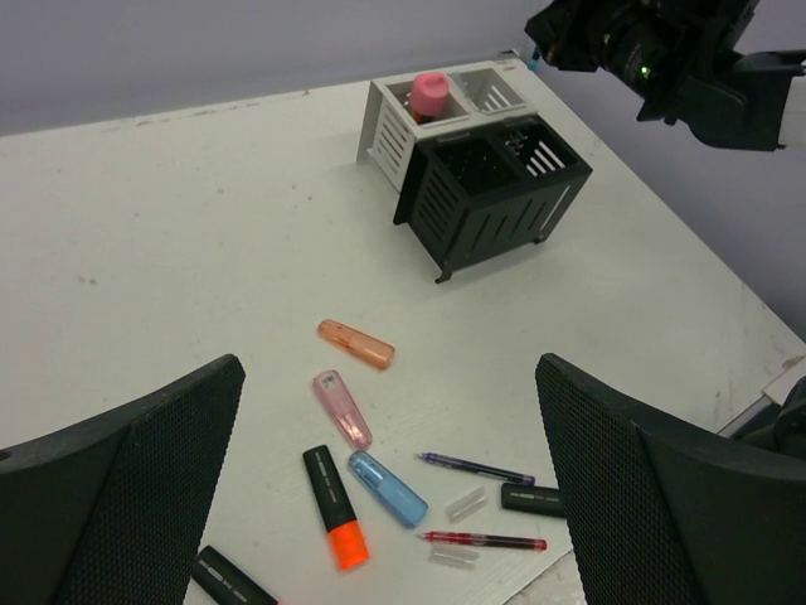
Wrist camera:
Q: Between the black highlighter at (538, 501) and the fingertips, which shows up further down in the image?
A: In the image, the black highlighter at (538, 501) appears further down.
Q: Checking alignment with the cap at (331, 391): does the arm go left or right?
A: The answer is left.
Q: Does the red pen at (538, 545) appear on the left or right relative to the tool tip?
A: Right, as far as I can tell.
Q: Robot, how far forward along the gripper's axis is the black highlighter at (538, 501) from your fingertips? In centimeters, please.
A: Approx. 9.1 centimeters.
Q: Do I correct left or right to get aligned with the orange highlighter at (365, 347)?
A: Hmm, left.
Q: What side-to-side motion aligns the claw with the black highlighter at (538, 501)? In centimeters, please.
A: About 13.0 centimeters to the right, I think.
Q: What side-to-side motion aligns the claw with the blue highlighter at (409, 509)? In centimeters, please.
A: 0.8 centimeters to the right, roughly.
